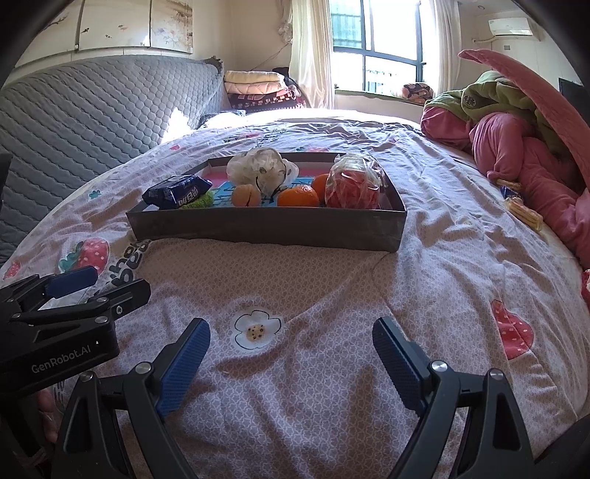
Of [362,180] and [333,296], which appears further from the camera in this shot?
[362,180]

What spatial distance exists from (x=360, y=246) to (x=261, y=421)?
0.155 meters

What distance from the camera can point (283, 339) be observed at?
12.9cm

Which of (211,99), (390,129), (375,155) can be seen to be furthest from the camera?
(211,99)

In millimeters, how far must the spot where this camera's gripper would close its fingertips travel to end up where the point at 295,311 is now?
21

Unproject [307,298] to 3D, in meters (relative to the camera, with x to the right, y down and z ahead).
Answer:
(0.010, 0.028, 0.156)

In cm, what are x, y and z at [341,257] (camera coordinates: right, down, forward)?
(3.9, -0.1, 18.2)

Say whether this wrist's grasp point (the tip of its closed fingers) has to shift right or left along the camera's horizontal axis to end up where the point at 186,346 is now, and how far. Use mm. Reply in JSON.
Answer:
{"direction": "left", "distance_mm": 47}

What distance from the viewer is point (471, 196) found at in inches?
11.47

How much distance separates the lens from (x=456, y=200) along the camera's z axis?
0.937ft

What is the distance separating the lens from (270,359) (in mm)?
120

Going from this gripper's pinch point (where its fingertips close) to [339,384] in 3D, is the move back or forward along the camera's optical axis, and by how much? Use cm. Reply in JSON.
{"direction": "back", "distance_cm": 2.3}

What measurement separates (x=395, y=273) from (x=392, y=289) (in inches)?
0.72

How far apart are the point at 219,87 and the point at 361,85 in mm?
2348

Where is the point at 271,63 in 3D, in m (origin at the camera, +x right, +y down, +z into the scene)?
(-0.248, -2.306, 1.942)

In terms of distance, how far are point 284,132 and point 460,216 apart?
1.896 ft

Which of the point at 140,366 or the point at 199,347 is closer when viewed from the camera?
the point at 140,366

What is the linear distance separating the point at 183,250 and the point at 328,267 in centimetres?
13.5

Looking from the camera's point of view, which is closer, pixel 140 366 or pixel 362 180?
pixel 140 366

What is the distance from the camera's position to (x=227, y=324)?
0.146 meters

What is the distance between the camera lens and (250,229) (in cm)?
20.0

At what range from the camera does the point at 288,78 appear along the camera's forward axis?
5.489 ft

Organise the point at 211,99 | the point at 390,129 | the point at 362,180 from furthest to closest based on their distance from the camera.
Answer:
the point at 211,99, the point at 390,129, the point at 362,180

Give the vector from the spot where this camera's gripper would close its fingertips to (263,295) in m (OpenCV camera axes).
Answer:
(-0.022, -0.010, 0.031)

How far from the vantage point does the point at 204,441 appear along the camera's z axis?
3.11 inches

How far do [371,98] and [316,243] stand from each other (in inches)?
114.99

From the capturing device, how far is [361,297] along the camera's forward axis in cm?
15.0
